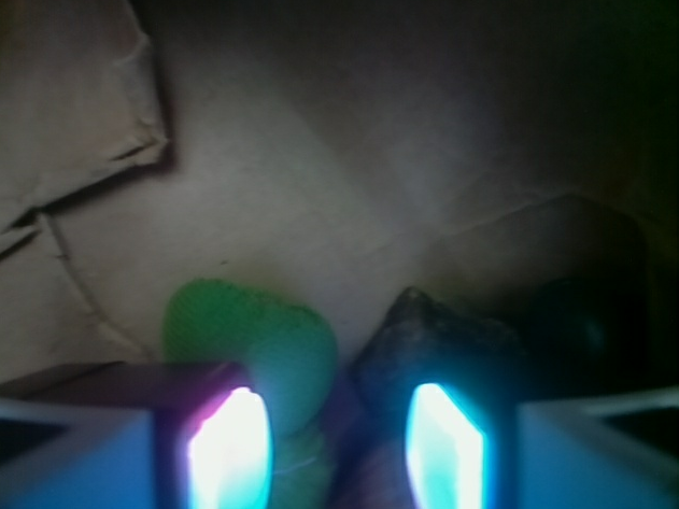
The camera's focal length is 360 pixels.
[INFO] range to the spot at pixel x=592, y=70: 3in
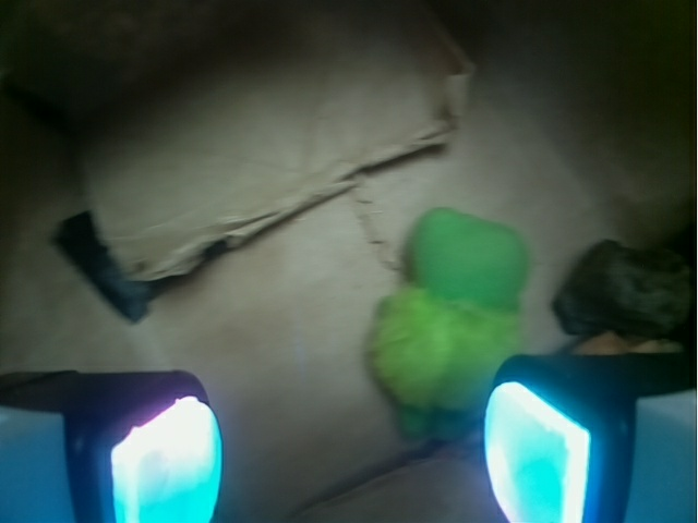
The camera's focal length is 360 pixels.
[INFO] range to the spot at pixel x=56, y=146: 6in
